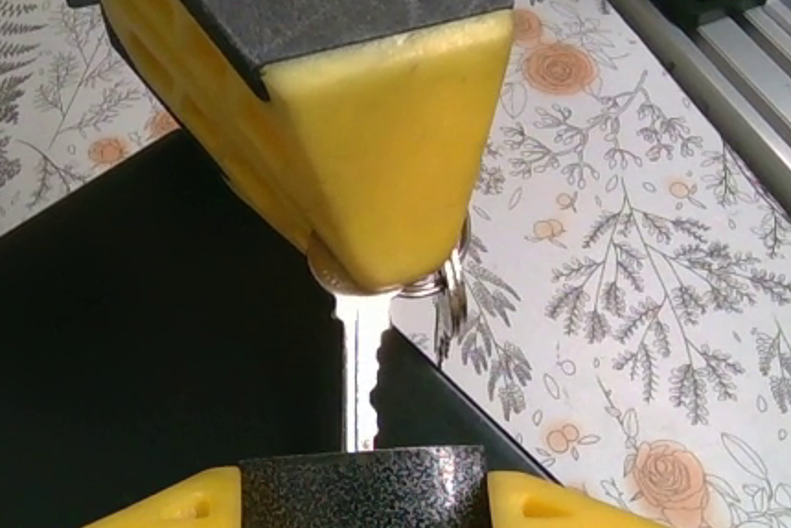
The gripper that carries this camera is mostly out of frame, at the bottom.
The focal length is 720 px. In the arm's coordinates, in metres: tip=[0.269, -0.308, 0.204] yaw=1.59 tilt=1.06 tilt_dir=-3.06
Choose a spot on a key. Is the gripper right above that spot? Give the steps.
Key: at (366, 313)
Spot straight below the gripper: (367, 508)
Gap right in the image ≈ 0.001 m
Gap up in the image ≈ 0.028 m
Image right, in the arm's axes = (cos(yaw), sin(yaw)) = (cos(1.59), sin(1.59)) = (-0.019, 1.000)
Image up, in the arm's axes = (-sin(yaw), cos(yaw)) = (-1.000, -0.019)
Move = gap right · image right + gap up · image up = 0.001 · (-0.019, 1.000) + 0.028 · (-1.000, -0.019) = (-0.028, 0.000) m
New position = tip + move = (0.269, -0.308) + (-0.028, 0.000) = (0.241, -0.308) m
Length of the move = √((-0.028)² + 0.000²) = 0.028 m
Lined up (within 0.02 m)? 0.028 ≥ 0.02, so no
